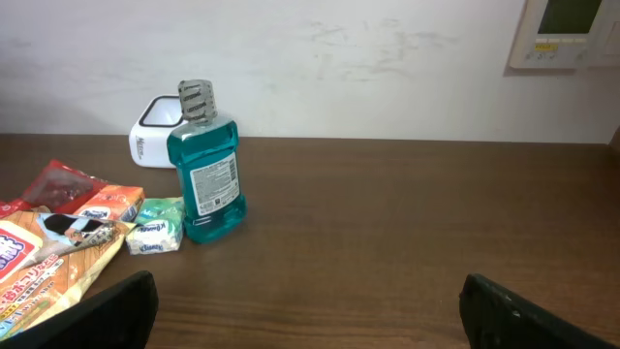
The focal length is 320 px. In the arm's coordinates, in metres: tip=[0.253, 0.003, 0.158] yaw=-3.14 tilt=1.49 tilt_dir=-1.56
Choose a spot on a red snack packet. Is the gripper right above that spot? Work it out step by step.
Red snack packet: pixel (63, 187)
Spot straight below the gripper: below the picture
Error right in the picture ≈ -0.317 m
Error up in the picture ≈ 0.271 m
Picture right, in the arm's axes = (cos(yaw), sin(yaw)) = (cos(-3.14), sin(-3.14)) = (-1.000, -0.002)
Picture up, in the arm's axes = (-sin(yaw), cos(yaw)) = (0.002, -1.000)
Move = error right × picture right + error up × picture up = -0.317 × (-1.000, -0.002) + 0.271 × (0.002, -1.000) = (0.318, -0.270) m
Goal = tip + move = (0.253, 0.003) + (0.318, -0.270) = (0.571, -0.267) m
Distance to move = √(0.318² + (-0.270)²) = 0.417 m
Lined up (within 0.02 m)? 0.417 ≥ 0.02, so no
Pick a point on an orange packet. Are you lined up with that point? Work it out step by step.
Orange packet: pixel (114, 204)
Spot straight below the gripper: below the picture
Error right in the picture ≈ -0.237 m
Error up in the picture ≈ 0.243 m
Picture right, in the arm's axes = (cos(yaw), sin(yaw)) = (cos(-3.14), sin(-3.14)) = (-1.000, -0.002)
Picture up, in the arm's axes = (-sin(yaw), cos(yaw)) = (0.002, -1.000)
Move = error right × picture right + error up × picture up = -0.237 × (-1.000, -0.002) + 0.243 × (0.002, -1.000) = (0.237, -0.243) m
Goal = tip + move = (0.253, 0.003) + (0.237, -0.243) = (0.490, -0.240) m
Distance to move = √(0.237² + (-0.243)²) = 0.339 m
Lined up (within 0.02 m)? 0.339 ≥ 0.02, so no
